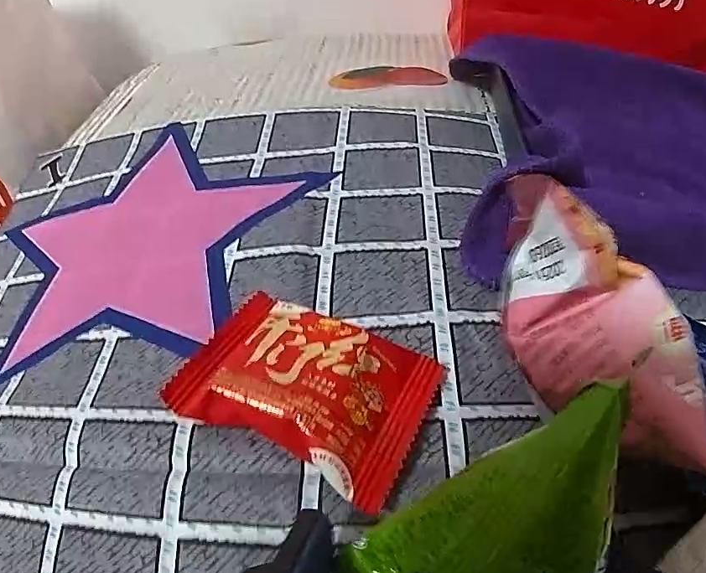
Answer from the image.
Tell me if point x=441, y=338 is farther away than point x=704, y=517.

yep

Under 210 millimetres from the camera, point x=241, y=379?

yep

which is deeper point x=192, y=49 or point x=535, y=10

point x=192, y=49

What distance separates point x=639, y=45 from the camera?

approx. 315 millimetres

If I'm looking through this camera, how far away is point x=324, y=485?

approx. 137 millimetres

